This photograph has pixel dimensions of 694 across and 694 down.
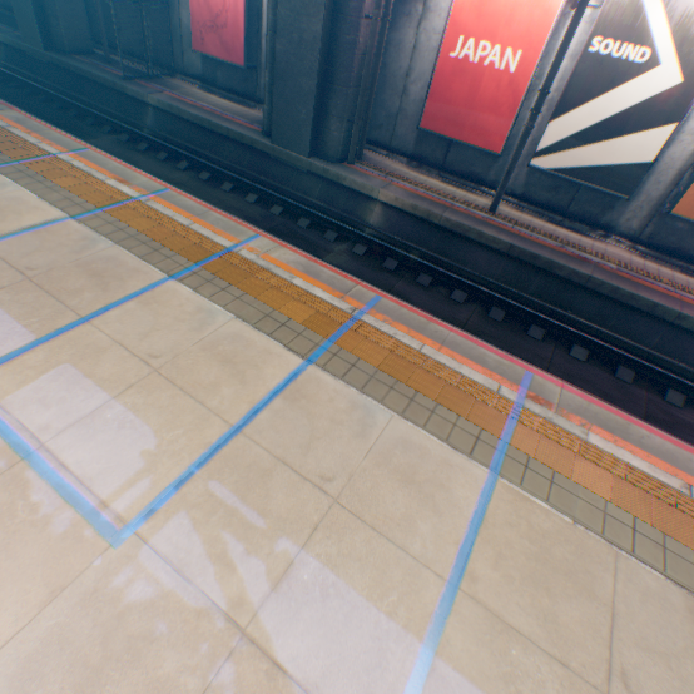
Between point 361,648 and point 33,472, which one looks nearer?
point 361,648

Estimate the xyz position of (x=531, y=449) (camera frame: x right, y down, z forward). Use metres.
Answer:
(2.58, 1.41, 5.75)

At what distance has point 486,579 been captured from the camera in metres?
4.39

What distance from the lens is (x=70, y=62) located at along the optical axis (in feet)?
51.5

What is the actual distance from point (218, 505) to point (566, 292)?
9.74 m

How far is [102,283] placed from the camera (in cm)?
655

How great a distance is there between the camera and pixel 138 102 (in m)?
14.8

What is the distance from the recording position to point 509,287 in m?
10.7

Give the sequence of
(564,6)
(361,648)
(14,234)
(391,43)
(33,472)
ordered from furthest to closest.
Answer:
1. (391,43)
2. (564,6)
3. (14,234)
4. (33,472)
5. (361,648)

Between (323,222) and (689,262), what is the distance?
10136 millimetres

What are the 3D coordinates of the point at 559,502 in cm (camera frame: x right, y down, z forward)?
(267, 195, 523)

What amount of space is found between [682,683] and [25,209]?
11.8 meters

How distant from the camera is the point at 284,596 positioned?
393 centimetres

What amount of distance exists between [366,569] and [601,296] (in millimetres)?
9218

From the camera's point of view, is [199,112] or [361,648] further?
[199,112]

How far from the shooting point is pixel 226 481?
4605 mm

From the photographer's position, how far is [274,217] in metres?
11.8

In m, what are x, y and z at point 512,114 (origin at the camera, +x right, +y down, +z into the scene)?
(4.48, -6.31, 10.65)

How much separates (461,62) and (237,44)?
824 cm

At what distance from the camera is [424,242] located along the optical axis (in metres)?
11.5

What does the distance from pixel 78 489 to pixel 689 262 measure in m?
14.4

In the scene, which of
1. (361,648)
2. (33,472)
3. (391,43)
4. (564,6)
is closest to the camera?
(361,648)

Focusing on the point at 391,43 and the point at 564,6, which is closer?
the point at 564,6
